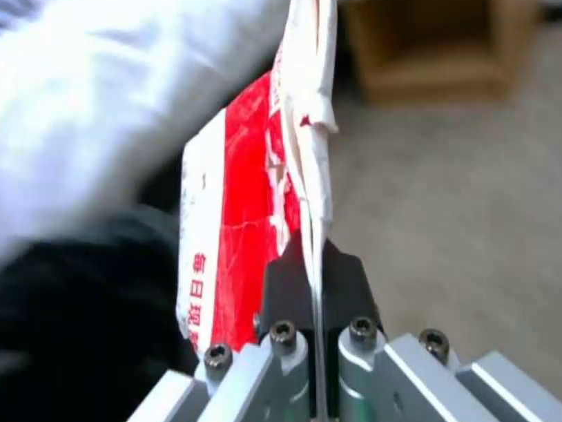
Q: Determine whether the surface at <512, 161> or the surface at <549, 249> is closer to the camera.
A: the surface at <549, 249>
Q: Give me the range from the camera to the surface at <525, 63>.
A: about 85.4 cm
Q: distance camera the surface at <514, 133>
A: about 74.4 cm
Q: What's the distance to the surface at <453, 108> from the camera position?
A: about 90.1 cm
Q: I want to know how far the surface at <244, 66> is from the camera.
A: about 76.7 cm
